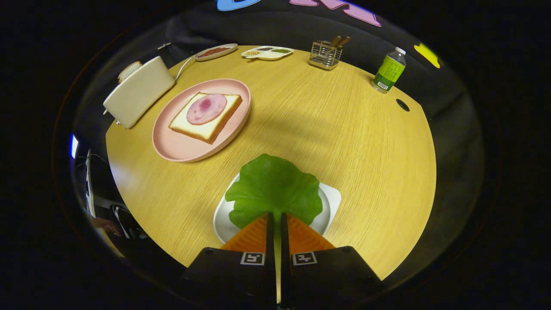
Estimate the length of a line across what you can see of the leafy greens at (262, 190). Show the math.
True size ≈ 11.3 cm
Endpoints: (225, 192), (319, 187)
Size in pixels = √((319 − 225)² + (192 − 187)²) = 94 px
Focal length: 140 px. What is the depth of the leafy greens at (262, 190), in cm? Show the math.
Distance = focal length × true size ÷ size in pixels = 140 × 11.3 ÷ 94 = 16.8 cm
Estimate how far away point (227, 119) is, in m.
0.215
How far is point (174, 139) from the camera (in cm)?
21.0
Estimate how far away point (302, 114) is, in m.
0.233
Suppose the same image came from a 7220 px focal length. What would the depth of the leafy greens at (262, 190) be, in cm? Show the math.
Distance = focal length × true size ÷ size in pixels = 7220 × 11.3 ÷ 94 = 867.9 cm
